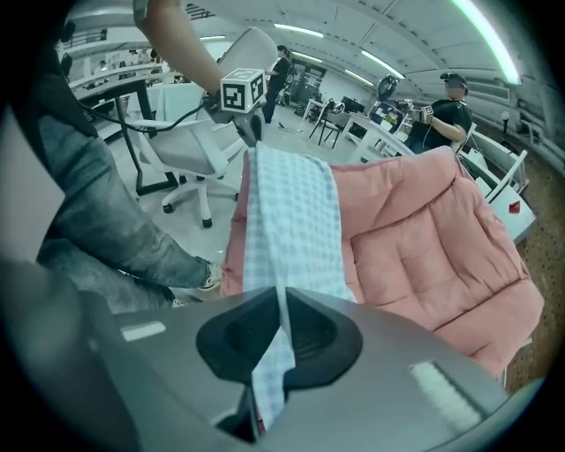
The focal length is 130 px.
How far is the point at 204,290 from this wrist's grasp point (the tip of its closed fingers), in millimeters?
606

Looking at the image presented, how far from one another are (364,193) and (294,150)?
5.954ft

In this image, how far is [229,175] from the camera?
1.057 meters

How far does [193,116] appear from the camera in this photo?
30.0 cm

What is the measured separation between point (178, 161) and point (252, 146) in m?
0.372

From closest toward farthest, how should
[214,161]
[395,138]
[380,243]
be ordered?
[380,243] < [214,161] < [395,138]

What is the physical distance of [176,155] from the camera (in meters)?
0.409

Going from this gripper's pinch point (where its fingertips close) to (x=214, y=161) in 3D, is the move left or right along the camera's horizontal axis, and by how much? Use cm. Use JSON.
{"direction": "left", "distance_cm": 26.2}

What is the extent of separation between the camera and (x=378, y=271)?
0.326 meters

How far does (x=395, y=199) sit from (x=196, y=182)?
0.978m

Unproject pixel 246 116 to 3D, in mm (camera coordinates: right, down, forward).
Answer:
(-92, -240, 253)

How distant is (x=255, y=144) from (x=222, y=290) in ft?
1.195

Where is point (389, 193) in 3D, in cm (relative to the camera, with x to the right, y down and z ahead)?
(29.7, -7.4, 32.0)

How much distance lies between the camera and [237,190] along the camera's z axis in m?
0.881

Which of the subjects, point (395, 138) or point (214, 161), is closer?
point (214, 161)

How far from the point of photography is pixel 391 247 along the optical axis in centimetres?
33.2

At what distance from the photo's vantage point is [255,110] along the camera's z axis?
0.268 m

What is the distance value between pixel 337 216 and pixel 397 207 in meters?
0.259

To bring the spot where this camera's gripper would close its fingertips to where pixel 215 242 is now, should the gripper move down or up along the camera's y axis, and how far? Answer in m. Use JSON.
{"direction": "down", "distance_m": 0.076}

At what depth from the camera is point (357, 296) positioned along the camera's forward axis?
0.320 meters

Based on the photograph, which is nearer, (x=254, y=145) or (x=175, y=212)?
(x=254, y=145)

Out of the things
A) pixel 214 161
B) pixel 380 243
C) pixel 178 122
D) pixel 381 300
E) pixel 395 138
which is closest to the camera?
pixel 178 122

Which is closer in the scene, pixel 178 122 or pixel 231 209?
pixel 178 122

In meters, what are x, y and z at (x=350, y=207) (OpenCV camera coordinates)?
(0.167, -0.033, 0.327)

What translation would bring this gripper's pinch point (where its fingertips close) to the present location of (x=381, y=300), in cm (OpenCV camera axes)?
(27.5, 17.6, 18.2)

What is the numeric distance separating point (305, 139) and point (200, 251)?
2575mm

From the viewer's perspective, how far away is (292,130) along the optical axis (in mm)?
2522
